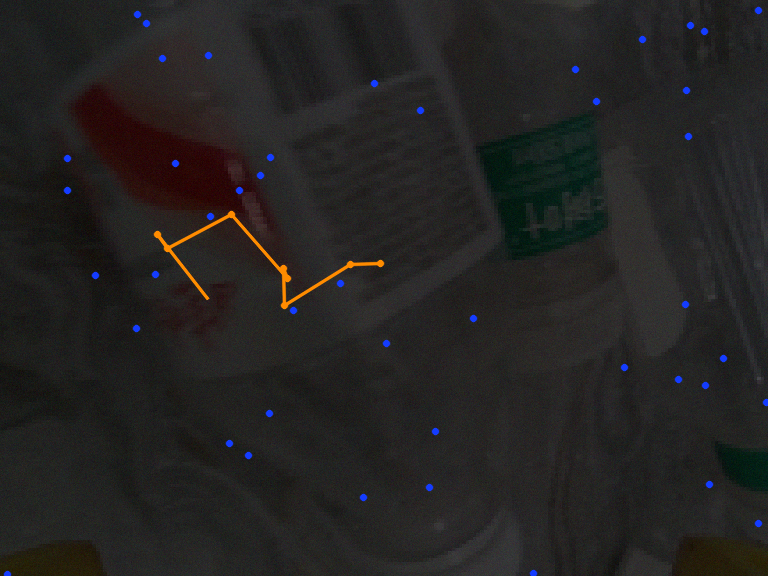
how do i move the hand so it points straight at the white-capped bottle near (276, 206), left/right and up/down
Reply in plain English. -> Roughly 1.5 cm to the left and 5.3 cm up.
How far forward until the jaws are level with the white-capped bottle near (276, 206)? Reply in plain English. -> About 1.4 cm along the axis.
